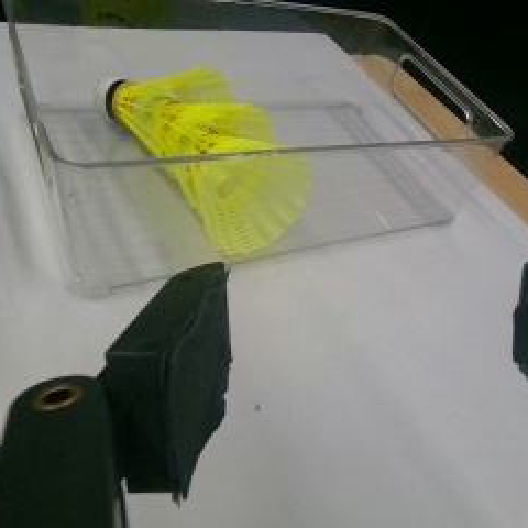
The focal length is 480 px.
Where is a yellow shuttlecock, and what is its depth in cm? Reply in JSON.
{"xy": [245, 190], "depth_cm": 21.8}
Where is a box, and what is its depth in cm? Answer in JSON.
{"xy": [386, 126], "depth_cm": 41.5}
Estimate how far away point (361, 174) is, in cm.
25.0
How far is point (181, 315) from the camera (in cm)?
7.2
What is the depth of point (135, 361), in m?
0.06
